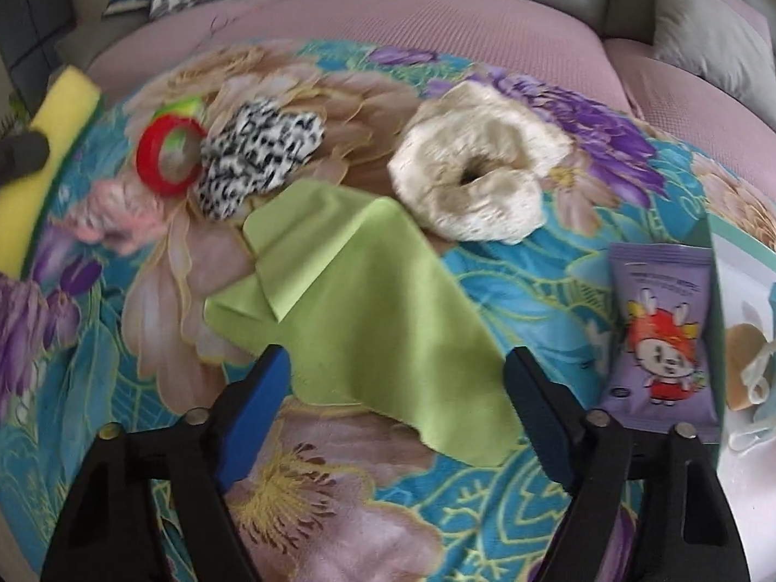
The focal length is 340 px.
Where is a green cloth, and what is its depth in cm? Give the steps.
Location: (356, 304)
Opposite edges: (328, 405), (441, 260)
Apparent size = √((441 - 328)² + (405 - 260)²) = 184 px
Real size ≈ 7.7 cm
Depth = focal length · real size / apparent size = 340 · 7.7 / 184 = 14.2 cm
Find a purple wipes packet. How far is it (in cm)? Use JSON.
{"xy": [661, 332], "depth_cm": 10.8}
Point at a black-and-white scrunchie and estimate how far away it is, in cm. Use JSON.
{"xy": [261, 157], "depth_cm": 16.3}
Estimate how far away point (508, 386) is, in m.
0.104
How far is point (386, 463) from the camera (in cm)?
10.8
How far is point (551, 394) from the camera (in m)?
0.079
